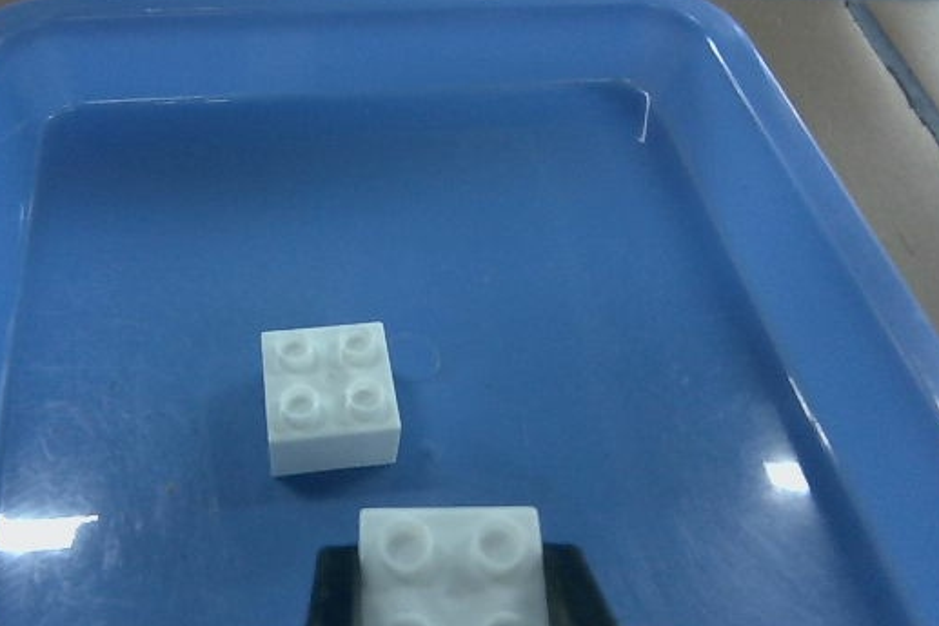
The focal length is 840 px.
| the held block @ (454, 603) camera distance (inches) | 5.6 |
| the free block @ (331, 396) - width (inches) | 1.2 |
| lens-to-free block @ (331, 396) distance (inches) | 8.1 |
